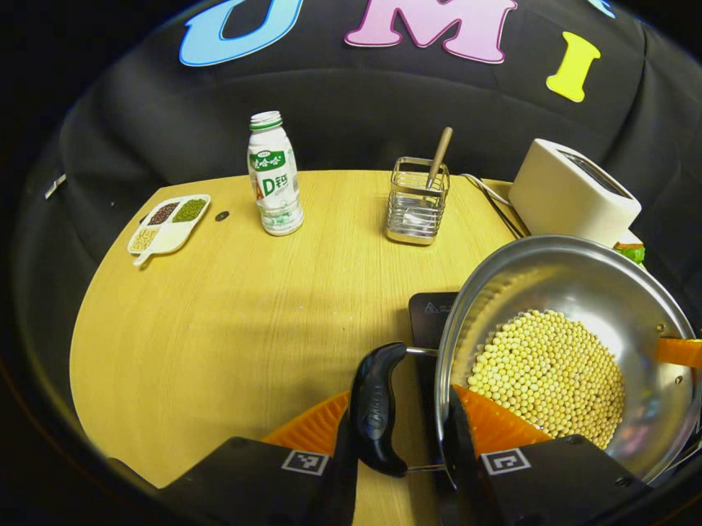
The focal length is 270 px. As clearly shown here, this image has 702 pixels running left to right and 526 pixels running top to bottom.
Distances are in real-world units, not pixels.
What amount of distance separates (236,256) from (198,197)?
0.738ft

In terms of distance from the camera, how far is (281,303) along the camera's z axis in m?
0.308

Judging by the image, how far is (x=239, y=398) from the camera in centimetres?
22.1

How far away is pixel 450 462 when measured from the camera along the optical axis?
0.069 metres

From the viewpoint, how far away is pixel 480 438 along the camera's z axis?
7.0cm

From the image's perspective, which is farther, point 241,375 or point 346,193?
point 346,193

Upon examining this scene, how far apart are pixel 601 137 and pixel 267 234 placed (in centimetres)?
97.4

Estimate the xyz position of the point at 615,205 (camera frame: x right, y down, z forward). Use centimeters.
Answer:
(32.6, -9.1, 19.4)

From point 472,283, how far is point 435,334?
85mm

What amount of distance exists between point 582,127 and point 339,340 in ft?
2.868

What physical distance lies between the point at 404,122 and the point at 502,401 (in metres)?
0.611

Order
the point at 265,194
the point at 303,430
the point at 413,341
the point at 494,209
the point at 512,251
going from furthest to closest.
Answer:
the point at 494,209, the point at 265,194, the point at 413,341, the point at 512,251, the point at 303,430

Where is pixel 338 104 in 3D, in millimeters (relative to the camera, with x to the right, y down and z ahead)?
(-48, -397, 483)

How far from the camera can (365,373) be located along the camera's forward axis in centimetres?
11.2

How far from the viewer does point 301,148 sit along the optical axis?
0.568 meters

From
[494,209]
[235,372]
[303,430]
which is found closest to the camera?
[303,430]

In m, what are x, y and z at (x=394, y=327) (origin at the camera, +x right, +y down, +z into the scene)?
(0.046, 0.080, 0.277)

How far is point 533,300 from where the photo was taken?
0.628ft

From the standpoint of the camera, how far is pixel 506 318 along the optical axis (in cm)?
18.9

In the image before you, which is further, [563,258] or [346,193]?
[346,193]

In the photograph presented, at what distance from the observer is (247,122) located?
1.640ft

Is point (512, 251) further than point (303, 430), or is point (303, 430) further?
point (512, 251)

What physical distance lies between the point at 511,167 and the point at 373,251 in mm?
546
